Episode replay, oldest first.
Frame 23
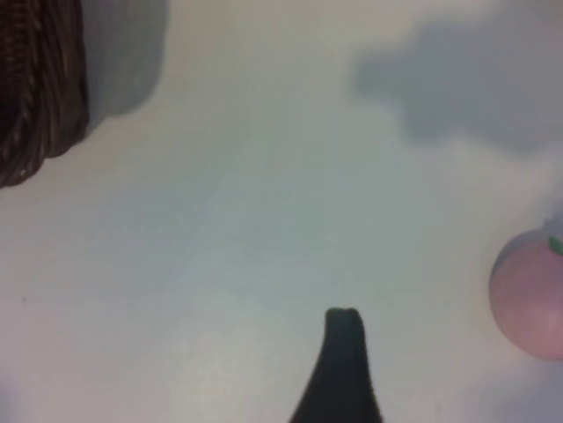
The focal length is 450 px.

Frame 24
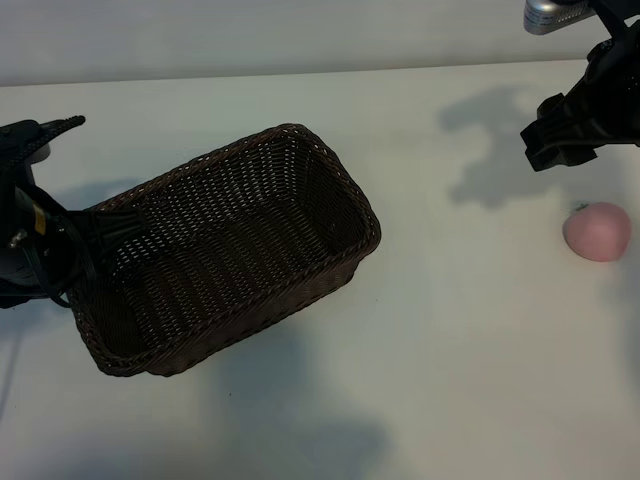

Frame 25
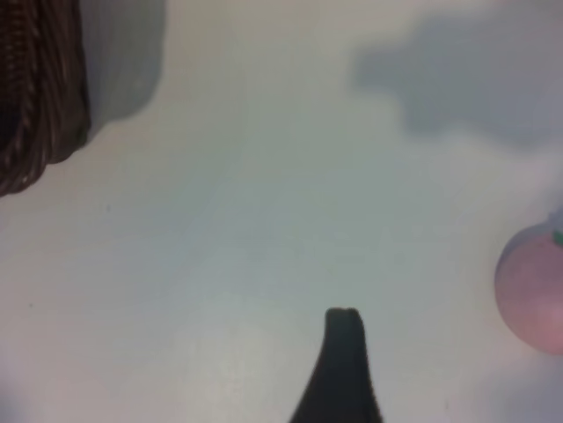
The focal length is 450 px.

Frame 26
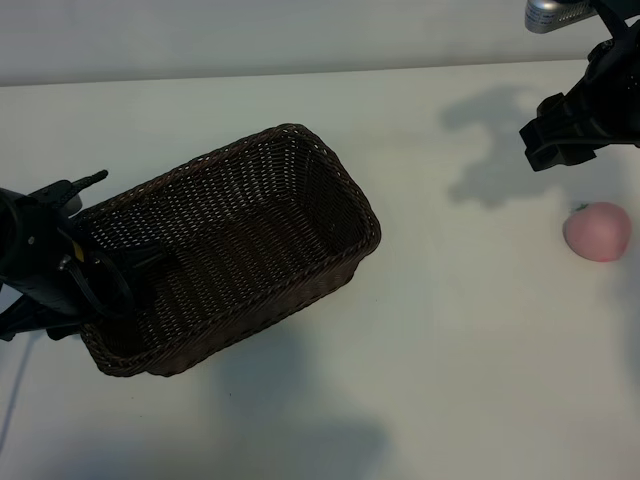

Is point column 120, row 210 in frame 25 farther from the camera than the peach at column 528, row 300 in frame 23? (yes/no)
Yes
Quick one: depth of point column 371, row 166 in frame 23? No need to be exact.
About 9 inches
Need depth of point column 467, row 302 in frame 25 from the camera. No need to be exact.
About 9 inches
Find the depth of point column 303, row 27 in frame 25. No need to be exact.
About 9 inches
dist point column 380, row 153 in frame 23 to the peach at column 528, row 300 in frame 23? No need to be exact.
About 4 inches
